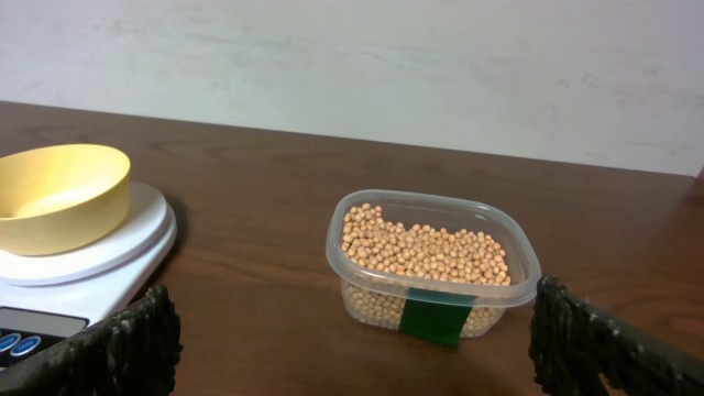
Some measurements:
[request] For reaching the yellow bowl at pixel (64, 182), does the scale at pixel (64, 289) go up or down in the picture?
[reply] Up
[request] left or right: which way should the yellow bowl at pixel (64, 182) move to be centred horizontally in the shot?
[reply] Right
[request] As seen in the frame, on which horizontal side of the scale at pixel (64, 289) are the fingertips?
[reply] Right
